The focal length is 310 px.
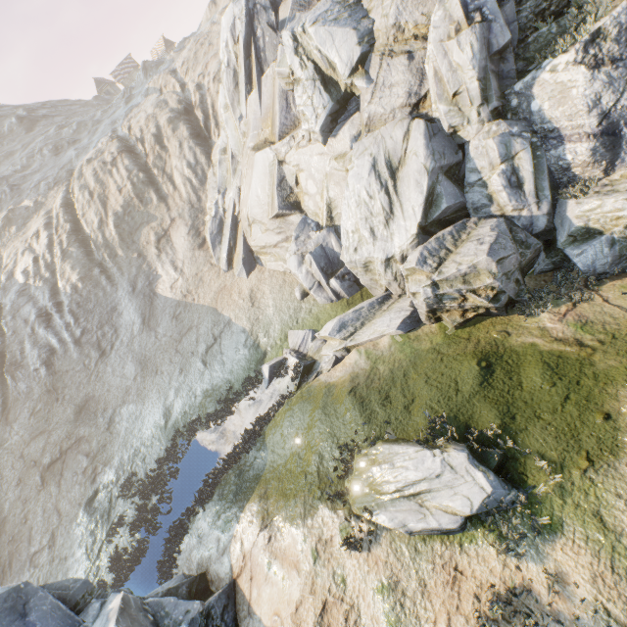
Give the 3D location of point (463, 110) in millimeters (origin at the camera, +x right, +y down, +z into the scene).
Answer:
(5085, -6874, 10602)

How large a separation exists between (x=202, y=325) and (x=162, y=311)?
198 inches

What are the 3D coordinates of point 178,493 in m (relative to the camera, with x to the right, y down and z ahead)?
(-6.59, 8.80, 15.34)

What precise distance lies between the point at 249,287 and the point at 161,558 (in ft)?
48.0

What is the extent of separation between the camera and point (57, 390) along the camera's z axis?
24203 millimetres

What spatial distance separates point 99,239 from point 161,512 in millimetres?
26235

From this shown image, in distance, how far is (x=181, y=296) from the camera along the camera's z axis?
24.5 m

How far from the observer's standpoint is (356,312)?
45.7ft

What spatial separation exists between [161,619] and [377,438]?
25.1ft

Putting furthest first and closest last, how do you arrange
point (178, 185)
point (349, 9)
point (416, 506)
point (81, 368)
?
point (178, 185), point (81, 368), point (349, 9), point (416, 506)

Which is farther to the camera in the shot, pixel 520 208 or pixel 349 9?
pixel 349 9

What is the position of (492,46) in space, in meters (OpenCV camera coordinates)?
(5.44, -8.12, 9.53)

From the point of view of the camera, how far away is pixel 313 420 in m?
11.6

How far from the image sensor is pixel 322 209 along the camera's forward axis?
1662 centimetres

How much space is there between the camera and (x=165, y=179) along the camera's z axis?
3008cm

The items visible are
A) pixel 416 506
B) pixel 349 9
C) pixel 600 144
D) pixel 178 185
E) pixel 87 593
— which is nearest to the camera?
pixel 416 506

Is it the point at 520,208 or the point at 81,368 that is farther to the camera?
the point at 81,368

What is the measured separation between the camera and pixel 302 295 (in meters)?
17.6

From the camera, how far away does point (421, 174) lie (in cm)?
1125

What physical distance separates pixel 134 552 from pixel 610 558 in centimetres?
1755

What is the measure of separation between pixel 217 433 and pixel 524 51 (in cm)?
1957

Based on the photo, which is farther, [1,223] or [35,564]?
[1,223]

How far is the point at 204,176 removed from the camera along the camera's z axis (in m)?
27.8
